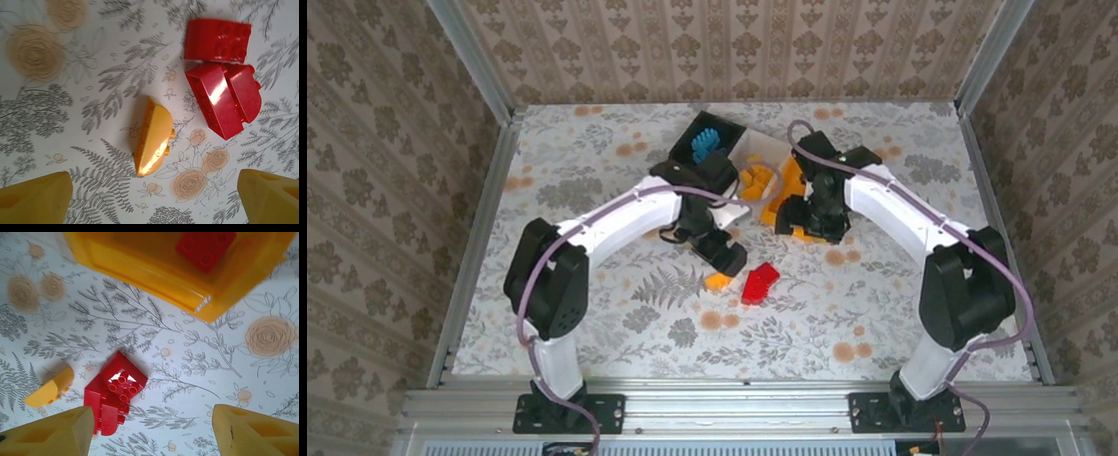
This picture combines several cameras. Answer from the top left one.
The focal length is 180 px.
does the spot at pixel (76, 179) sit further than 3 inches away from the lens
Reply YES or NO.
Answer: YES
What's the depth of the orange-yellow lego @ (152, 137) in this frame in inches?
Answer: 6 inches
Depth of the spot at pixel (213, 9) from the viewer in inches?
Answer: 6 inches
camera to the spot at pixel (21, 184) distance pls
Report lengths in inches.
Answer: 3 inches
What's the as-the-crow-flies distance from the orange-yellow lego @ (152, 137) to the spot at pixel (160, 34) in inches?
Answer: 3 inches
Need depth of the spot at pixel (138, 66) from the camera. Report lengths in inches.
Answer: 6 inches
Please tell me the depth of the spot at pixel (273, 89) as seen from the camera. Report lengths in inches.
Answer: 7 inches
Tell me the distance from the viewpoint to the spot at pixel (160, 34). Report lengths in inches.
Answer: 6 inches
